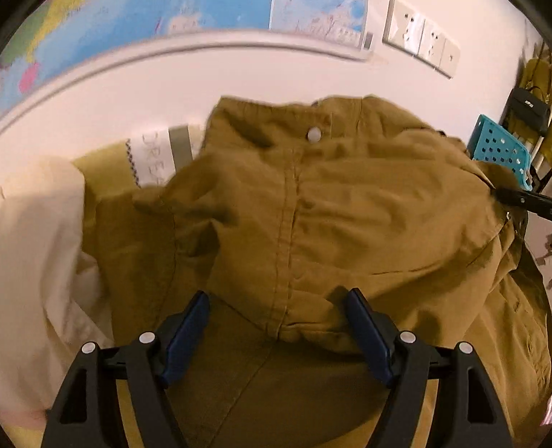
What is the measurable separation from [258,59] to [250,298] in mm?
249

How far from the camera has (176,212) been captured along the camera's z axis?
0.496ft

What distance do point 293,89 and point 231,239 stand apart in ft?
0.745

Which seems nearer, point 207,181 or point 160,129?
point 207,181

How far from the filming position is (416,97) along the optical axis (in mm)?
329

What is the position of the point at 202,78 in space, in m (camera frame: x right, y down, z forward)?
(-0.079, -0.163, 0.198)

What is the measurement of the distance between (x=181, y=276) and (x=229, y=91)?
0.210 meters

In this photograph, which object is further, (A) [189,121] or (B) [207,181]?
(A) [189,121]

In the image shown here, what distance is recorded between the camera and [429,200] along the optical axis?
0.142 meters

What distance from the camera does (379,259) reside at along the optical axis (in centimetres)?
12.7

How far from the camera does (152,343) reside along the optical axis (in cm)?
6.7

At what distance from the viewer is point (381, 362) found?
0.067 meters

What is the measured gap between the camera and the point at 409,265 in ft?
0.409

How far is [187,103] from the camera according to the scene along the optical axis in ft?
0.696

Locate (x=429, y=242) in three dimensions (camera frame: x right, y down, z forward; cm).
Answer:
(10.7, 1.1, 12.9)

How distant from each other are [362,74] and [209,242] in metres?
0.322

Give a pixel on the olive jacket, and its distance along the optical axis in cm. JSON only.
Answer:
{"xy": [348, 211], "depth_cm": 14.0}

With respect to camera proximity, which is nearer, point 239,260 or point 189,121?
point 239,260
